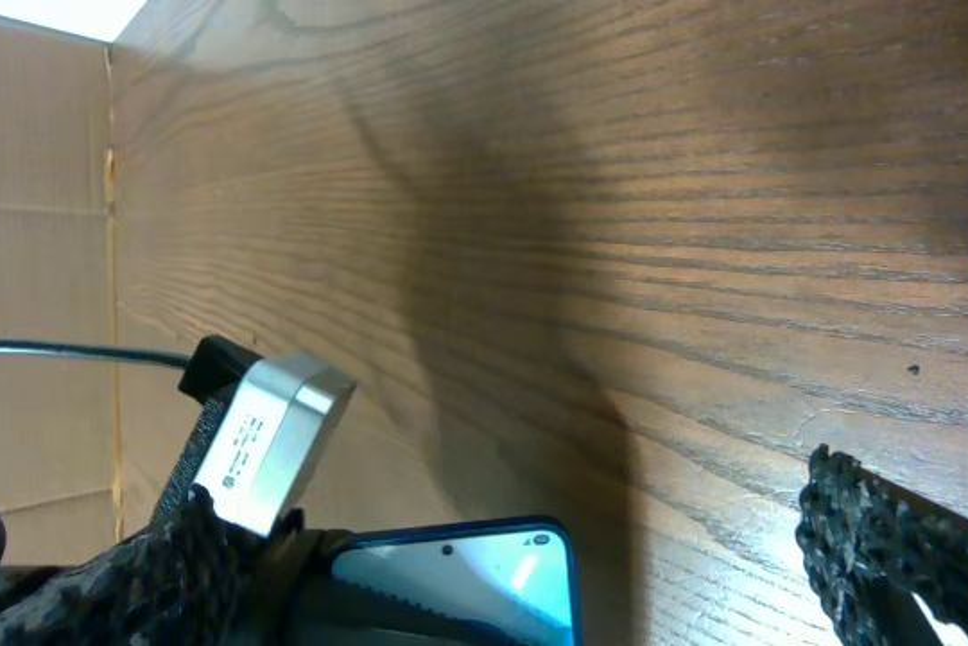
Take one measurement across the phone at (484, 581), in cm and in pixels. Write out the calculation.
Physical size ~ 7.0 cm
Opposite edges: (346, 581), (576, 581)
Size in pixels = 576 - 346 = 230 px
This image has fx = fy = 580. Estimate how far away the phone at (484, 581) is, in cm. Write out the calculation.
Distance = focal length * physical size / size in pixels = 580 * 7.0 / 230 = 17.7 cm
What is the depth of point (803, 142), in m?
0.149
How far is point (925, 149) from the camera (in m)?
0.130
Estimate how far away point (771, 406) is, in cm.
15.8
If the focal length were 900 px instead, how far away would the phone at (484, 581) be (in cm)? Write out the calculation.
Distance = focal length * physical size / size in pixels = 900 * 7.0 / 230 = 27.4 cm
